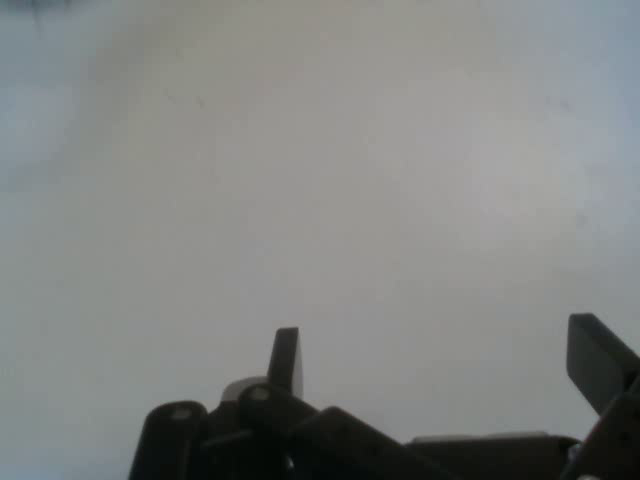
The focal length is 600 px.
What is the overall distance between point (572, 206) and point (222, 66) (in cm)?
25.1

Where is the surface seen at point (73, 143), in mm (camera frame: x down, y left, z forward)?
(-65, 166, 410)

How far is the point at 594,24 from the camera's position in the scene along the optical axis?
0.42 metres

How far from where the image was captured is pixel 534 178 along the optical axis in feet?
1.31

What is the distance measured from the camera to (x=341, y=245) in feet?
1.29

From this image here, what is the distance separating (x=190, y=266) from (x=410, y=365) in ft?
0.51

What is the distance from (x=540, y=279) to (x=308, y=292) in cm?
14.8

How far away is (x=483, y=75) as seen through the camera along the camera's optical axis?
41.3 cm

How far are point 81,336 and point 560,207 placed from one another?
320mm

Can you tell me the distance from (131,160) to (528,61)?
0.28 metres

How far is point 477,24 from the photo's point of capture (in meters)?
0.42

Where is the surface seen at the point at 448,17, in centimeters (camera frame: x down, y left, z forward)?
(-15.3, -8.8, 42.0)

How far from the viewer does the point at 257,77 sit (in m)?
0.41

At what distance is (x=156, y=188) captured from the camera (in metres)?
0.40

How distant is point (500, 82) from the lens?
41.1cm

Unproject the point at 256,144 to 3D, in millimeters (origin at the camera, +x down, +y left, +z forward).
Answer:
(-64, 43, 407)

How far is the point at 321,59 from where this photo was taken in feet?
1.37

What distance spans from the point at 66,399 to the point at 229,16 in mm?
276
